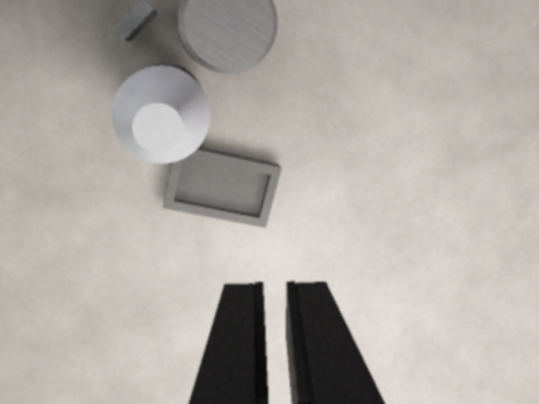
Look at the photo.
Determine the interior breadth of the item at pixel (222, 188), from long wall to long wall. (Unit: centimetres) around 4.6 centimetres
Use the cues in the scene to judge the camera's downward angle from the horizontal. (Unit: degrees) around 70°
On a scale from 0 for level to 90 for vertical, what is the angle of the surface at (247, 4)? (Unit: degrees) around 0°
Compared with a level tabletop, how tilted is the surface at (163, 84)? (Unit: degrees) around 60°
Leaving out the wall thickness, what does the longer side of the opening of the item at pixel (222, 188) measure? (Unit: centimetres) around 8.7 centimetres
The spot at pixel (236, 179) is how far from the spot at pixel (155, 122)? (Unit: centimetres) around 20.7 centimetres
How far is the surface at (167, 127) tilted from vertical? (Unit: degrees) around 90°
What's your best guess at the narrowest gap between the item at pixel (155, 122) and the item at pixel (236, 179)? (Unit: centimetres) around 0.8 centimetres
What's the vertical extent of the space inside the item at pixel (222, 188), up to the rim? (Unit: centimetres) around 1.0 centimetres
